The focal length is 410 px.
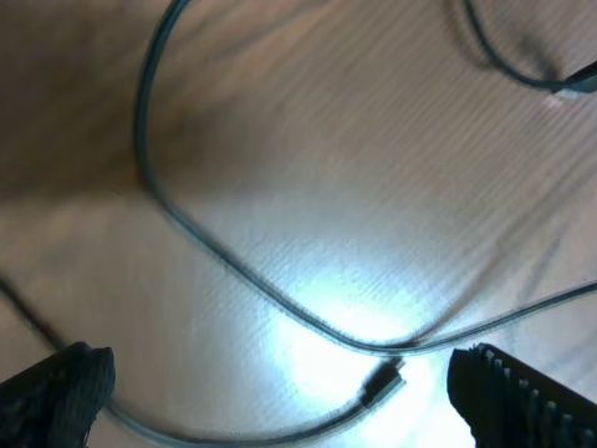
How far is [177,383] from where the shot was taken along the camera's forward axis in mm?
197

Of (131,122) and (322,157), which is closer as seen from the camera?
(131,122)

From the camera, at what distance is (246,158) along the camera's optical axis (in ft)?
0.635

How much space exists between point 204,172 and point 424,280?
0.131 meters

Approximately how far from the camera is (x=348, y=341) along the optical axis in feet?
0.710

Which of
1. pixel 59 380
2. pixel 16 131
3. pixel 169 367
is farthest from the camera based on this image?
pixel 169 367

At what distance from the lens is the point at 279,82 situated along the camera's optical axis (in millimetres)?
193

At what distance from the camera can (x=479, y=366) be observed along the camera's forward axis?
0.295 feet

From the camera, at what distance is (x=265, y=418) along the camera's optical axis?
210 mm

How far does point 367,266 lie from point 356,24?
0.401ft

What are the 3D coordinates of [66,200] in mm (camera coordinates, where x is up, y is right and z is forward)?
(10, -104, 176)

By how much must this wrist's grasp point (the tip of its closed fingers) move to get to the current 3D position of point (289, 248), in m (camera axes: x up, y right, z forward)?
(0.022, 0.000, 0.108)

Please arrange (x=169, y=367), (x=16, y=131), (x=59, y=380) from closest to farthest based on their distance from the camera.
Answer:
(x=59, y=380), (x=16, y=131), (x=169, y=367)

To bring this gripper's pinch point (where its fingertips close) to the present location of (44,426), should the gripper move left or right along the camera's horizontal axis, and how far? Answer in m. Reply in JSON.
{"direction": "left", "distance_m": 0.043}

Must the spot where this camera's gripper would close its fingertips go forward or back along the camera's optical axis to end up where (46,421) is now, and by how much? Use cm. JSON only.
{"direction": "back", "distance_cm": 2.2}

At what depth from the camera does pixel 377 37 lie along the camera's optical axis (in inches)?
7.98

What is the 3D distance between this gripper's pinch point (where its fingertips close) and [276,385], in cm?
12.5

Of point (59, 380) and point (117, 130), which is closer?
point (59, 380)

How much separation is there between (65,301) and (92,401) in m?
0.109

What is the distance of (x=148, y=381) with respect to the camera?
0.635 ft

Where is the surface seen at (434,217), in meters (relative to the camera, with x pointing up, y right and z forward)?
(0.004, 0.073, 0.221)

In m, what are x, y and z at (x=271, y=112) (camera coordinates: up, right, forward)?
(0.054, -0.013, 0.194)

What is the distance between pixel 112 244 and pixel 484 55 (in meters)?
0.213

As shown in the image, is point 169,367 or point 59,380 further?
point 169,367

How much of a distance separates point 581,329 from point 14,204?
31.9 centimetres

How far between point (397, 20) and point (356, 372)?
18.5 cm

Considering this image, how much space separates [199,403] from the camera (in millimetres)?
201
